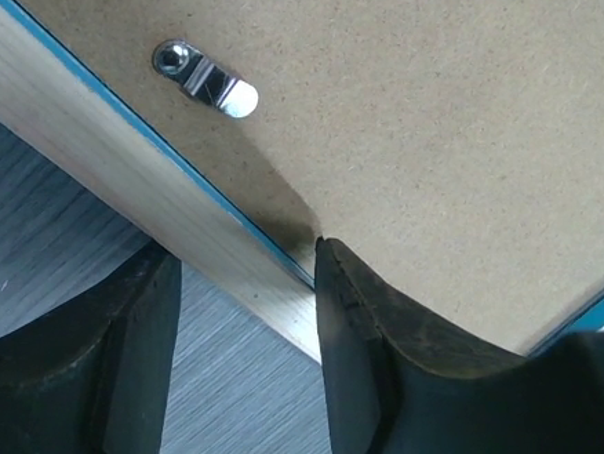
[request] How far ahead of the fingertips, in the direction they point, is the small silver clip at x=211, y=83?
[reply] Along the tool axis, the small silver clip at x=211, y=83 sits beyond the tool tip by 12 mm.
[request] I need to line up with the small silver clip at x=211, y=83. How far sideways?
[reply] Measured sideways from the fingers, the position of the small silver clip at x=211, y=83 is 6 mm to the left.
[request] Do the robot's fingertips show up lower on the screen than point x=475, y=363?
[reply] No.
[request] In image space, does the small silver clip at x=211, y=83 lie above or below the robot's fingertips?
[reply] The small silver clip at x=211, y=83 appears above the robot's fingertips in the frame.
